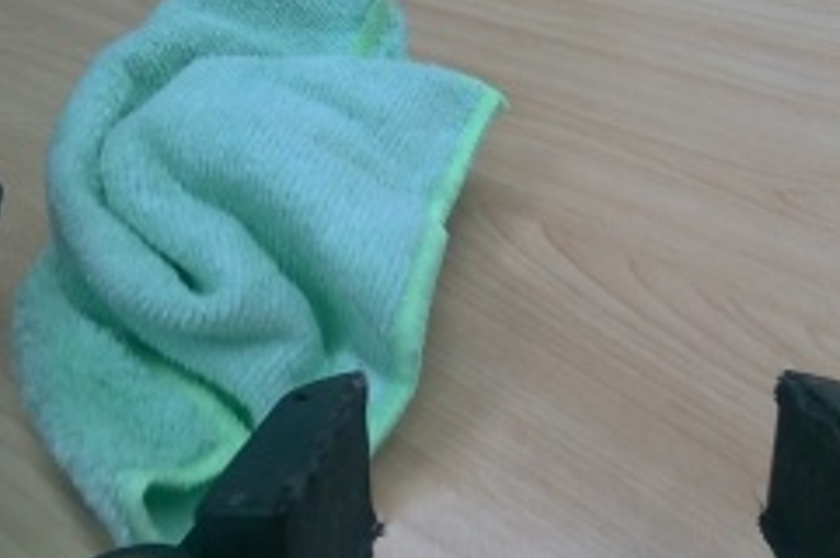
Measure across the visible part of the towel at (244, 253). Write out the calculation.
Real span ≈ 9.2 cm
Edges: (51, 195), (427, 309)
Apparent span = sqrt((427 - 51)^2 + (309 - 195)^2) = 393 px
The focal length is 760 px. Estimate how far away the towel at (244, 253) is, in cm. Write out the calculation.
Distance from the camera = focal length * real span / apparent span = 760 * 9.2 / 393 = 17.8 cm
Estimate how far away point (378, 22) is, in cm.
22.1
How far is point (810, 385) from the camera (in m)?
0.096
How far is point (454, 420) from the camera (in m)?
0.188
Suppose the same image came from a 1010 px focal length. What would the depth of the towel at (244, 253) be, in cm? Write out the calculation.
Distance from the camera = focal length * real span / apparent span = 1010 * 9.2 / 393 = 23.6 cm
